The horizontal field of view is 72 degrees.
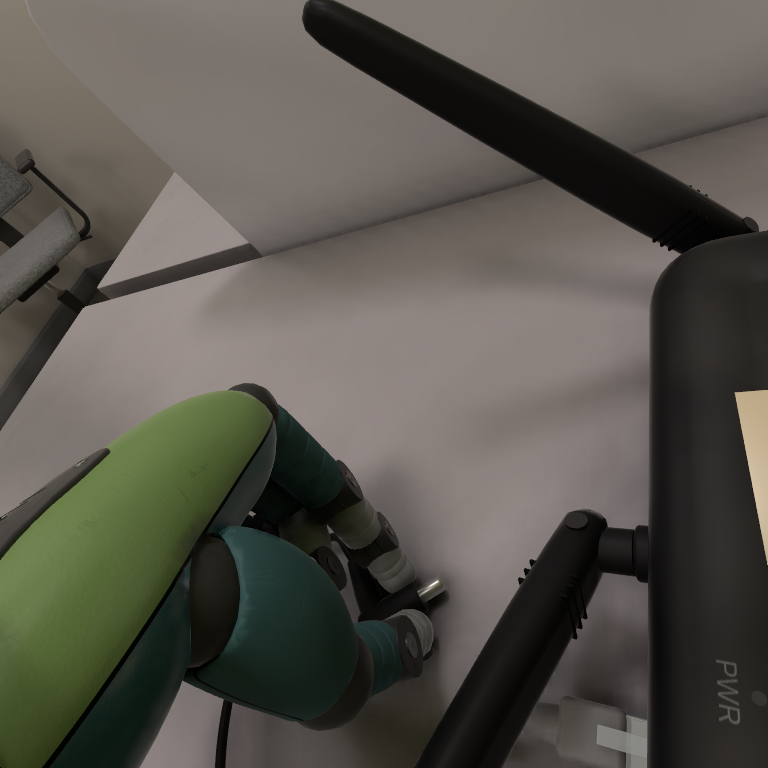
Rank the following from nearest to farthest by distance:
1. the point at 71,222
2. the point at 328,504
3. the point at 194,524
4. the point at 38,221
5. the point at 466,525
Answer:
the point at 194,524, the point at 328,504, the point at 466,525, the point at 71,222, the point at 38,221

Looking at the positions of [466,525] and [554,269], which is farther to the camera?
[554,269]

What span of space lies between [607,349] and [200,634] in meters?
0.18

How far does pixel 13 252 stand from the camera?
1.93 m

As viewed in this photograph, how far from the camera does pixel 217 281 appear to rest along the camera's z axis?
404 millimetres

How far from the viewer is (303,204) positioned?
1.137 feet

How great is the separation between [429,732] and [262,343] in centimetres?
23.0

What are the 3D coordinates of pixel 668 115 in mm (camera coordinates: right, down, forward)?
(137, -129, 253)

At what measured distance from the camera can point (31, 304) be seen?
237.1 cm

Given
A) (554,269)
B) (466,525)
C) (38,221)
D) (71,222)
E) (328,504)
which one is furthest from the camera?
(38,221)

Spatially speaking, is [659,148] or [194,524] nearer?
[194,524]

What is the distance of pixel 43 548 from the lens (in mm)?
77

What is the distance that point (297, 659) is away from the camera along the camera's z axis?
0.321ft

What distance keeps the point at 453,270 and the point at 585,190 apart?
0.12m

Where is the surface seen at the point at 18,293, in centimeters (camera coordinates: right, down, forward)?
(-121.1, -30.0, 175.0)

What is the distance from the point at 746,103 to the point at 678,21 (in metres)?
0.05

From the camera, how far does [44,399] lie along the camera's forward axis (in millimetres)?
428

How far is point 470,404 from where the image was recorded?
0.23 meters

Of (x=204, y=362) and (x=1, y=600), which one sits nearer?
(x=1, y=600)

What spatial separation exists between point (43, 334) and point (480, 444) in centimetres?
270.3

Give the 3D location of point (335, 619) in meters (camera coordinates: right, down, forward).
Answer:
(-0.010, 0.047, 0.106)

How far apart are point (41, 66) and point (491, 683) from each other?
2263 millimetres

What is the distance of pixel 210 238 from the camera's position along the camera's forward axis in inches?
17.97
